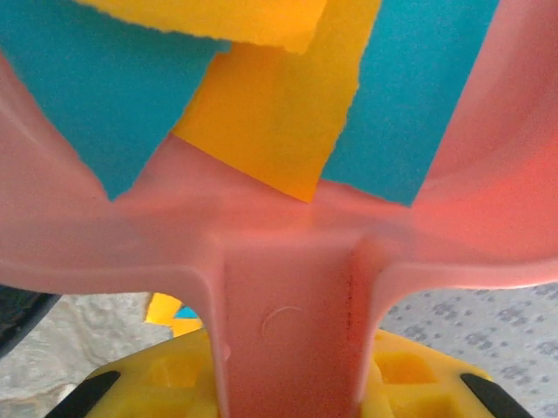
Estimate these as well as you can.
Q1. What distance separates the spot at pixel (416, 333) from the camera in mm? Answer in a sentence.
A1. The estimated depth of the spot at pixel (416, 333) from the camera is 790 mm.

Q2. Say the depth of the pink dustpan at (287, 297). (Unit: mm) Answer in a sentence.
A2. The depth at the pink dustpan at (287, 297) is 60 mm.

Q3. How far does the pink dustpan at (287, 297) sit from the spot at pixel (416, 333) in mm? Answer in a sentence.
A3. The actual distance between the spot at pixel (416, 333) and the pink dustpan at (287, 297) is close to 839 mm.

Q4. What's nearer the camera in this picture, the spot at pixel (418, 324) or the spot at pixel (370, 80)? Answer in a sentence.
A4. Measured from the camera, the closer of the spot at pixel (418, 324) and the spot at pixel (370, 80) is the spot at pixel (370, 80).

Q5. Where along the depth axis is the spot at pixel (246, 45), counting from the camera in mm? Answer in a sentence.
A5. From where the picture was taken, the spot at pixel (246, 45) is about 70 mm away.

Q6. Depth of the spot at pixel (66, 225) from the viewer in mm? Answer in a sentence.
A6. From the viewpoint of this photo, the spot at pixel (66, 225) is 61 mm away.

